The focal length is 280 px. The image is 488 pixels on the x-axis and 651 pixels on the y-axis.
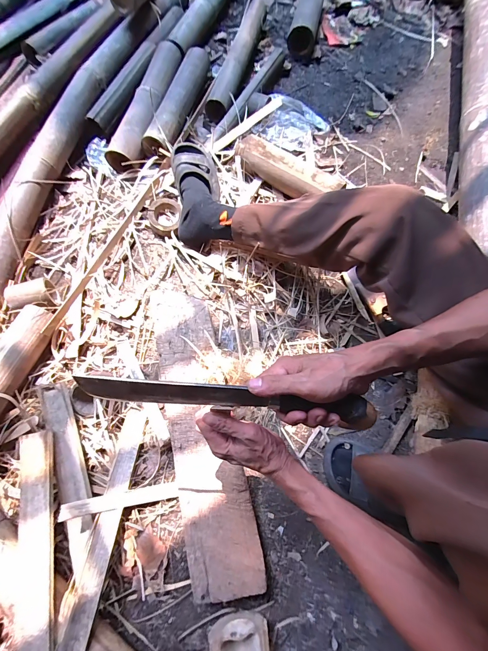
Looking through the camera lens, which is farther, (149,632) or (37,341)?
(37,341)

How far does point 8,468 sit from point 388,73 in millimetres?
1446

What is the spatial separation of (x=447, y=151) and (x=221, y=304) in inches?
30.49

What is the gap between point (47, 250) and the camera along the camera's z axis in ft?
2.321

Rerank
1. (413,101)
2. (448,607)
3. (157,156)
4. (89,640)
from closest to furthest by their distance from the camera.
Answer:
1. (448,607)
2. (89,640)
3. (157,156)
4. (413,101)

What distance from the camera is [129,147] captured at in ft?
2.368

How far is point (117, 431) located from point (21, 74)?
3.401ft

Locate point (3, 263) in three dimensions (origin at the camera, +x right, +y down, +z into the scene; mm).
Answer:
(-544, -141, 644)

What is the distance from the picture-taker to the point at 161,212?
0.734m

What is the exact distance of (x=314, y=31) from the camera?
0.949m

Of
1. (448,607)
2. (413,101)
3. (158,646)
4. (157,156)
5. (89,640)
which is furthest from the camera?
(413,101)

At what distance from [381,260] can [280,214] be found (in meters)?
0.204

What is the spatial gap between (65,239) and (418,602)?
2.930 ft

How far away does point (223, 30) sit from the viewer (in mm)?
984

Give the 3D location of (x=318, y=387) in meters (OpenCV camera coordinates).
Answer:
(0.073, 0.061, 0.279)

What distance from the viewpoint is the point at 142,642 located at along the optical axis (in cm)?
47.1

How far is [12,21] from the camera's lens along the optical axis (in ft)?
2.643

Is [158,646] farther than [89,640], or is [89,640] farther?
[158,646]

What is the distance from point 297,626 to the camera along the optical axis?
0.469 m

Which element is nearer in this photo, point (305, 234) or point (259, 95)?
point (305, 234)

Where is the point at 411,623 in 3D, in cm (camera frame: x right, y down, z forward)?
(14.9, 26.5, 25.3)

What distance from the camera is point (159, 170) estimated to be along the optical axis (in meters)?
0.754

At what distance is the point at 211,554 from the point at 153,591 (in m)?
0.131
